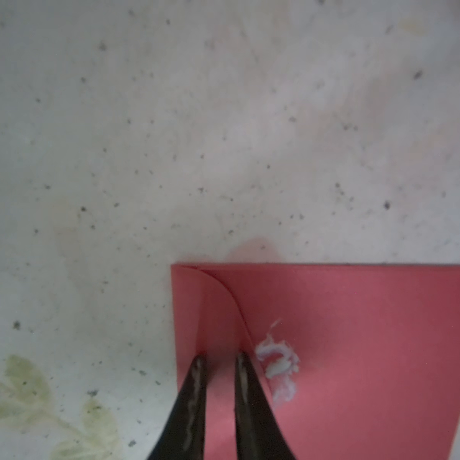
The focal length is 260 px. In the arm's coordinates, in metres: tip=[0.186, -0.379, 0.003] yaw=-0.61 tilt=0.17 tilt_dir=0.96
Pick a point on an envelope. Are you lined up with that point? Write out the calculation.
Envelope: at (362, 339)
Where the gripper would land: (220, 368)
Error right in the picture: about 0.051 m
Error up in the picture: about 0.012 m
Picture right, in the arm's axes = (cos(yaw), sin(yaw)) = (cos(-0.61), sin(-0.61)) = (0.820, -0.573)
Picture up, in the arm's axes = (-sin(yaw), cos(yaw)) = (0.573, 0.820)
Move = error right * picture right + error up * picture up = 0.051 * (0.820, -0.573) + 0.012 * (0.573, 0.820) = (0.049, -0.019) m
New position = tip + move = (0.186, -0.379) + (0.049, -0.019) = (0.235, -0.398) m
Distance to move = sqrt(0.049^2 + (-0.019)^2) = 0.053 m
Lined up (within 0.02 m)? 0.053 >= 0.02, so no
